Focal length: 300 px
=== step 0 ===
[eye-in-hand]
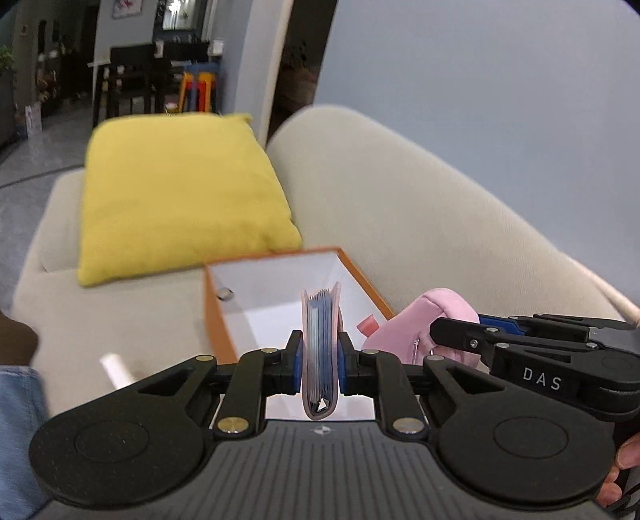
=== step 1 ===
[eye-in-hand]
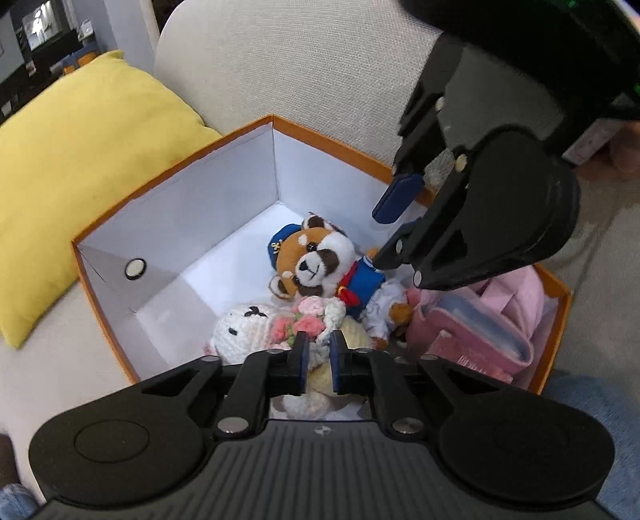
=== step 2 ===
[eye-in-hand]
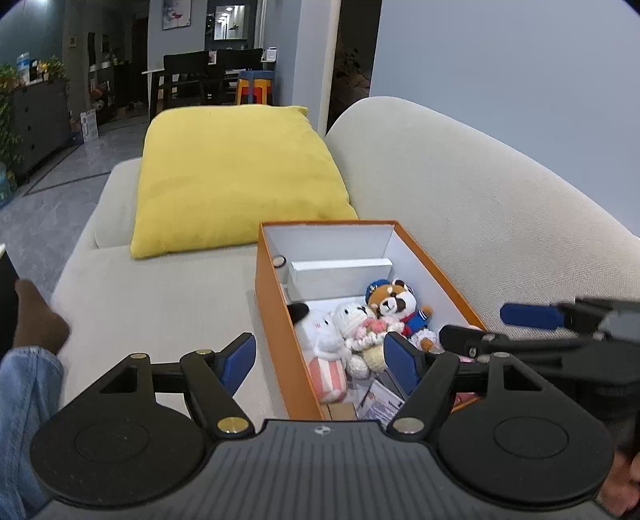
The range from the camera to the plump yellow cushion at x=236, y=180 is 55.8 cm.
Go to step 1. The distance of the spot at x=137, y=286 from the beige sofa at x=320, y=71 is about 24.8 cm.
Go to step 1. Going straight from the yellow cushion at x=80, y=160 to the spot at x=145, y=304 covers 21.8 cm.
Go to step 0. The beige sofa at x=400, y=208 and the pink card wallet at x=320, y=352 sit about 33.6 cm from each other.
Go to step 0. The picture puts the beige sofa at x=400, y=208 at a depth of 41.8 cm.
